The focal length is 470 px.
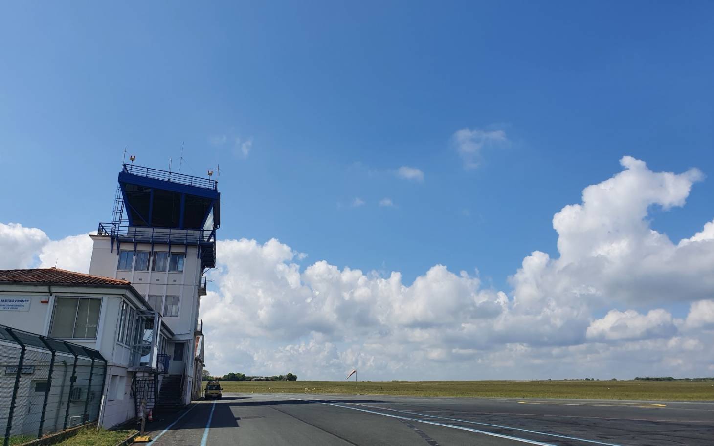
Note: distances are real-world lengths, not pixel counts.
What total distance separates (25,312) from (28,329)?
0.76 meters

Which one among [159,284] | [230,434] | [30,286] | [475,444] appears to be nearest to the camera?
[475,444]

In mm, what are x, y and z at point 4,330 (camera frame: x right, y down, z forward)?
(-8801, 2687, 11742)

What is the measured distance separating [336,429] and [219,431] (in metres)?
4.49

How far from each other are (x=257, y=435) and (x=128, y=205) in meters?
36.1

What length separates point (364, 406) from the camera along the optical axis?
33469 millimetres

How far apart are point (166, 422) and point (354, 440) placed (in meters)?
12.7

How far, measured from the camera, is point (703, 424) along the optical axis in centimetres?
2033

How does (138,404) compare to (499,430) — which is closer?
(499,430)

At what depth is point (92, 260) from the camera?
43062 millimetres

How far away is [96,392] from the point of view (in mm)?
18281

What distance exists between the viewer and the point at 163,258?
4434 cm

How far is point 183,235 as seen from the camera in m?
44.9

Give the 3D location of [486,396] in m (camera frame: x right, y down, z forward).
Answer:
(16.07, 21.55, 58.19)

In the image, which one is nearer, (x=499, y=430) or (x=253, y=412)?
(x=499, y=430)

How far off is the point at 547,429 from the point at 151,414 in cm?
1930

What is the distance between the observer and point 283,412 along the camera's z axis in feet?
91.6

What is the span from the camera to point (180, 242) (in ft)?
145

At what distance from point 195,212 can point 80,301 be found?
29629 millimetres

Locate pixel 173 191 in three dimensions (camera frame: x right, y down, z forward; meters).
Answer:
(-17.94, -3.11, 45.94)

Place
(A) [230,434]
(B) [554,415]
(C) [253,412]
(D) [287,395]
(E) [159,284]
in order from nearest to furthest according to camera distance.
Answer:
(A) [230,434] < (B) [554,415] < (C) [253,412] < (E) [159,284] < (D) [287,395]

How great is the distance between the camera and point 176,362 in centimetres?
4150

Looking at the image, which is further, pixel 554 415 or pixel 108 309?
pixel 554 415
